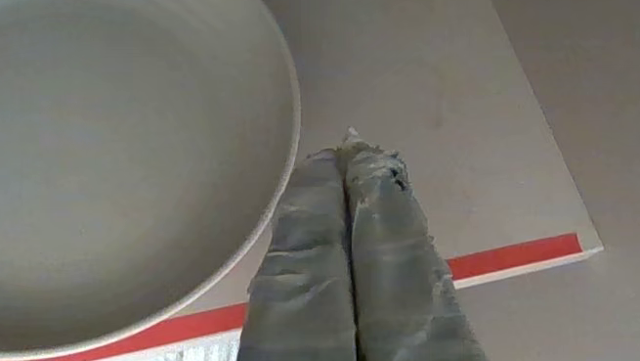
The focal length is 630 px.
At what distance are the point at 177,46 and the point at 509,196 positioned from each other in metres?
0.164

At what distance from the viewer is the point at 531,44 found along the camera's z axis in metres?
0.297

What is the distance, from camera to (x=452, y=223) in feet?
0.896

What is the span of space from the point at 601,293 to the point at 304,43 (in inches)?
6.91

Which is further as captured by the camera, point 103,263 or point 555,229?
point 555,229

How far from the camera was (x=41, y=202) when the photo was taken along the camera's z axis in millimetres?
243

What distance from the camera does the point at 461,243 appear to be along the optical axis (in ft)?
0.883

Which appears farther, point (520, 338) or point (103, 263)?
point (520, 338)

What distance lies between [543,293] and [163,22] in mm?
226

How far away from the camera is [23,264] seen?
0.230 meters

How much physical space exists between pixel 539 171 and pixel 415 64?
0.077 metres

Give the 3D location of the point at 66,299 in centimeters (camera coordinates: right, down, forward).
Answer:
(-9.3, 4.4, 22.5)

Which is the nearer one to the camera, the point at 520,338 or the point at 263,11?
the point at 263,11

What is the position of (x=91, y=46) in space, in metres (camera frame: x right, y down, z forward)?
(-0.103, -0.060, 0.280)

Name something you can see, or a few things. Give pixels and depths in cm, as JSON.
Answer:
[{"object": "inner shelf", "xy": [464, 137], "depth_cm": 29.3}]

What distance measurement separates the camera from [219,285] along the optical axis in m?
0.244

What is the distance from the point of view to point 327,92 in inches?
11.56

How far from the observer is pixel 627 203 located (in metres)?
0.253
